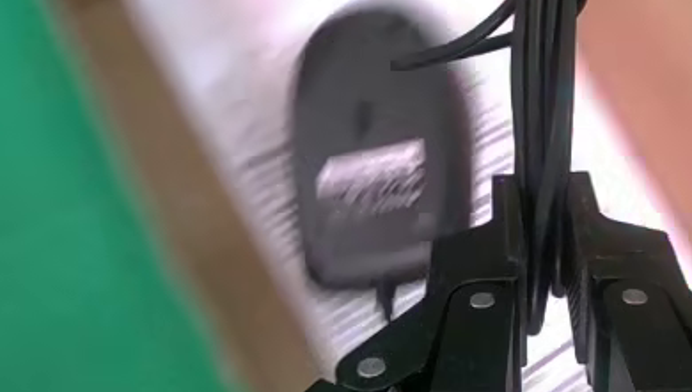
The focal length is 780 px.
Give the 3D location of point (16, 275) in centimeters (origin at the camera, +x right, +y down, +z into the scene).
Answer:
(-10.2, 2.5, 27.0)

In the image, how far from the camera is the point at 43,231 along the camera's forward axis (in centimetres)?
27.5

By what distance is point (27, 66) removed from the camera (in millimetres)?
289

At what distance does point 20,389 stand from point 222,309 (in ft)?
0.21

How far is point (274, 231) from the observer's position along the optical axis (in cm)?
29.1

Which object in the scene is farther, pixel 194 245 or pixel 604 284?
pixel 194 245

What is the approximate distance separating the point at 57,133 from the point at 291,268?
9.1cm

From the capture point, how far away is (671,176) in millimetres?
291

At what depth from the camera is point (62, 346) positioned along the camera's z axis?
26.7 centimetres

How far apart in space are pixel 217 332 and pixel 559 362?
0.13 m

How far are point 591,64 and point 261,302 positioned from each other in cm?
15.6

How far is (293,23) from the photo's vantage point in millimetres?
315

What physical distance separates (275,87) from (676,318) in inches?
8.90

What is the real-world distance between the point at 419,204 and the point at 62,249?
11.9cm

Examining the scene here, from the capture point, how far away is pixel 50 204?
27.8 centimetres

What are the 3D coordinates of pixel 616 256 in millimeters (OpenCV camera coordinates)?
(44, 10, 120)

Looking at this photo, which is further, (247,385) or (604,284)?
(247,385)

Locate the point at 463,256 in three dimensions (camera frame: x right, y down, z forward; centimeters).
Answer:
(2.0, 1.0, 12.8)

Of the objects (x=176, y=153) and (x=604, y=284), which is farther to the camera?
(x=176, y=153)

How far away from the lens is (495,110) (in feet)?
1.01

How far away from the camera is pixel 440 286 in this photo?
12.0 cm
